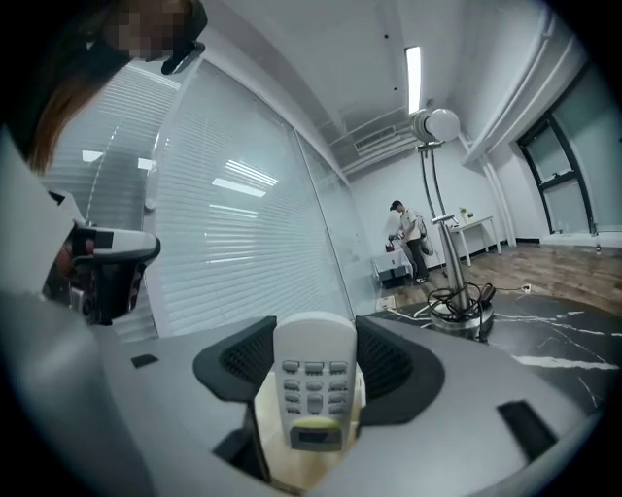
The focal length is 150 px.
Prompt: Camera distance of the point at (236, 213)?
Response: About 20.4 inches

Prompt: which of the point at (385, 167) and the point at (269, 114) does the camera see from farther away
Response: The point at (385, 167)

Prompt: Guess how far the point at (411, 156) is from the lens.
Response: About 108.1 inches

Prompt: For the log: distance between the point at (411, 156) and the point at (374, 129)?
Response: About 41.6 inches

Prompt: What's the camera depth reading for the point at (195, 294)?
Response: About 12.7 inches

